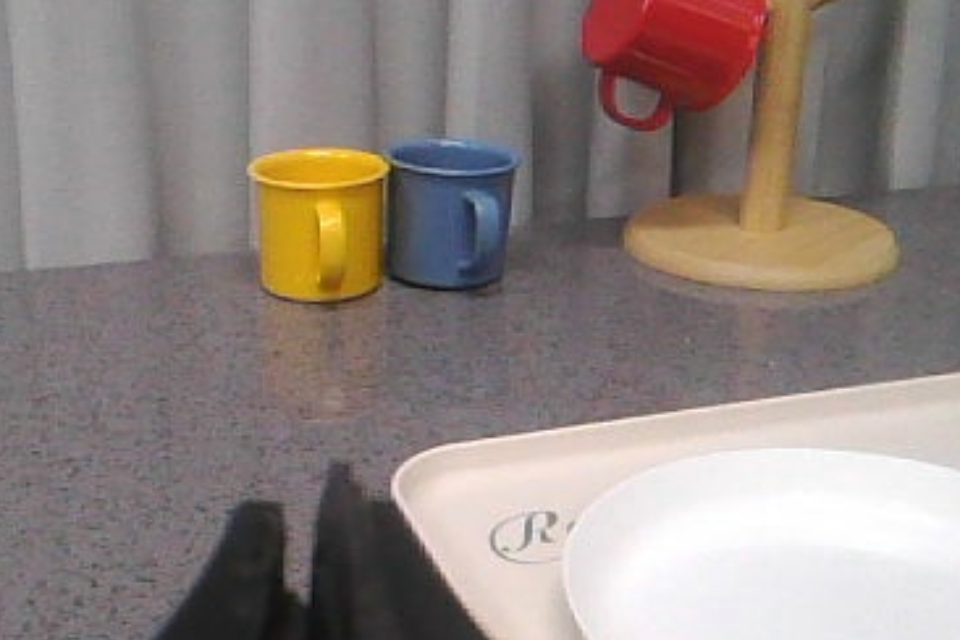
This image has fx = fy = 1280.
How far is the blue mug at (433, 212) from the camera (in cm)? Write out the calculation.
Actual size ~ 6.8 cm
Opposite edges: (389, 212), (510, 212)
Apparent size = 510 - 389 = 121 px
Depth = focal length * actual size / apparent size = 1280 * 6.8 / 121 = 71.9 cm
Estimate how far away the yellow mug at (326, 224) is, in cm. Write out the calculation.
Actual size ~ 6.5 cm
Opposite edges: (260, 224), (381, 224)
Apparent size = 381 - 260 = 121 px
Depth = focal length * actual size / apparent size = 1280 * 6.5 / 121 = 68.8 cm
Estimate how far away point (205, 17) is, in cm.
74.6
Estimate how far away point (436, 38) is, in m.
0.783
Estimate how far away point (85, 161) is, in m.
0.745
